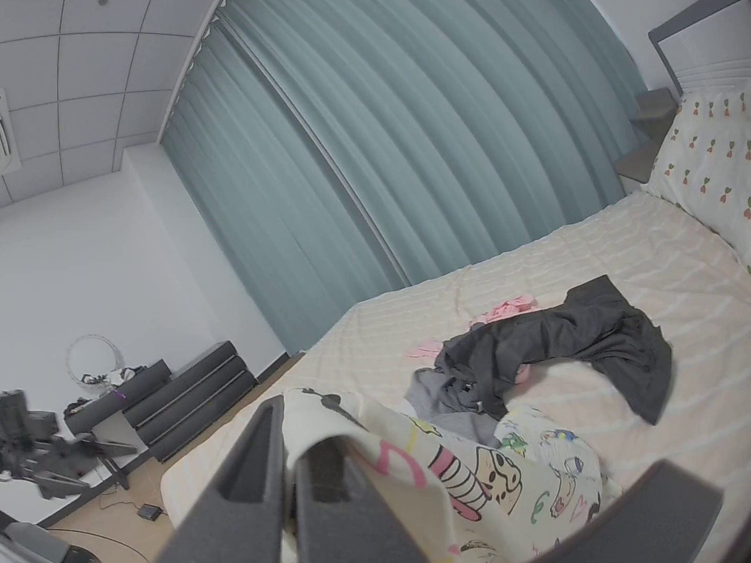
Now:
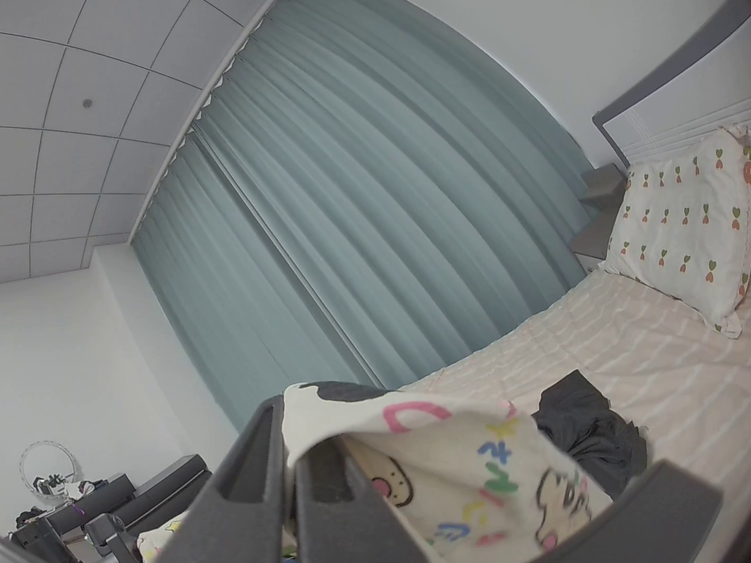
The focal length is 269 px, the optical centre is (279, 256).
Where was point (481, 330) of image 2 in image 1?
[510, 230]
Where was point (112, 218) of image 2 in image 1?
[140, 117]
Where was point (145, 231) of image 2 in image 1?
[174, 127]
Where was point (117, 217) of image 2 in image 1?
[144, 115]
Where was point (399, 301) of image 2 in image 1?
[432, 194]
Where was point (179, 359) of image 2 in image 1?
[211, 252]
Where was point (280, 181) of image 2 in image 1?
[313, 65]
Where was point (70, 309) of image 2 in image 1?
[105, 211]
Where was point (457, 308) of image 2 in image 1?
[491, 208]
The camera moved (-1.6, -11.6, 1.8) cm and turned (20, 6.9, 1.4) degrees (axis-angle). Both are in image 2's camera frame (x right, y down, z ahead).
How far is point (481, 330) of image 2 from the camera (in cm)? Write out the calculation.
Match in image 1: (510, 230)
Lens distortion: too large to triangulate
Estimated depth ≈ 119.6 cm
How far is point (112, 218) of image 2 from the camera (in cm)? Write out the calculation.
Match in image 1: (140, 117)
Lens distortion: too large to triangulate
Estimated depth ≈ 254.4 cm
